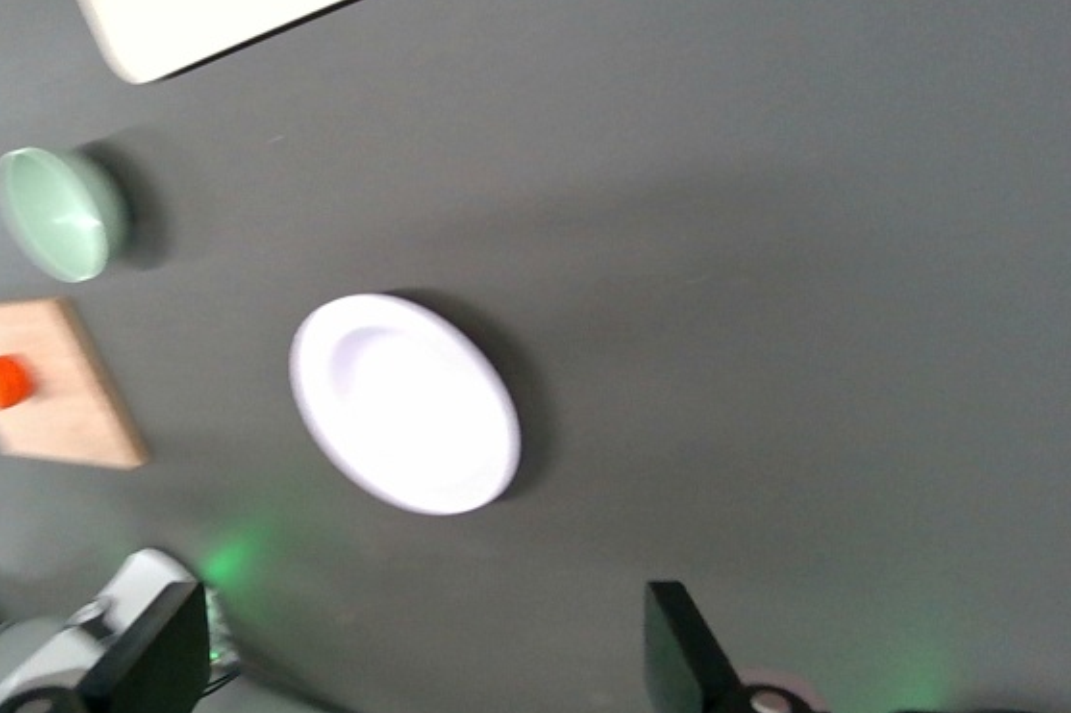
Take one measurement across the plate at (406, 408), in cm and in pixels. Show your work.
Actual span ≈ 22.0 cm
Edges: (313, 313), (496, 496)
Span in pixels = √((496 − 313)² + (496 − 313)²) = 259 px
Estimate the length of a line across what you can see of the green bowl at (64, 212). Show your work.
Actual span ≈ 12.9 cm
Edges: (32, 148), (95, 273)
Span in pixels = √((95 − 32)² + (273 − 148)²) = 140 px
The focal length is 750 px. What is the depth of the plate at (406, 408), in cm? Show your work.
Depth = focal length × actual span ÷ span in pixels = 750 × 22.0 ÷ 259 = 63.7 cm
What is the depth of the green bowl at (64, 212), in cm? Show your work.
Depth = focal length × actual span ÷ span in pixels = 750 × 12.9 ÷ 140 = 69.1 cm
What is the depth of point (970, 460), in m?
0.461
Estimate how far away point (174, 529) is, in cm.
103.5
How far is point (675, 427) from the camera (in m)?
0.555
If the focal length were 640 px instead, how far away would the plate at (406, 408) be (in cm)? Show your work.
Depth = focal length × actual span ÷ span in pixels = 640 × 22.0 ÷ 259 = 54.4 cm
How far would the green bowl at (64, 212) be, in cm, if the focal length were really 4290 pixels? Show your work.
Depth = focal length × actual span ÷ span in pixels = 4290 × 12.9 ÷ 140 = 395.3 cm
